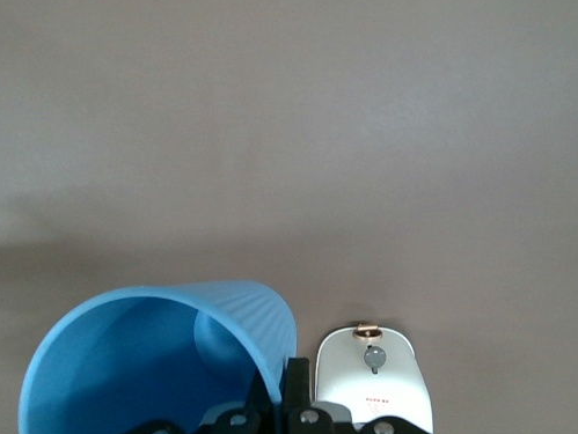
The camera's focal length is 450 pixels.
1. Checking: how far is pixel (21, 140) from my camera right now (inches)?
25.8 in
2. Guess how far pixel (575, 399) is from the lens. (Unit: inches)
24.1 in
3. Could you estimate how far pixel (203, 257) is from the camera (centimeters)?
64.8 cm
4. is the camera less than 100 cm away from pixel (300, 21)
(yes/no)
yes
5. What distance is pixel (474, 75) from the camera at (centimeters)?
57.5 cm
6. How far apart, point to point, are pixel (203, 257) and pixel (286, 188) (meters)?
0.156 m
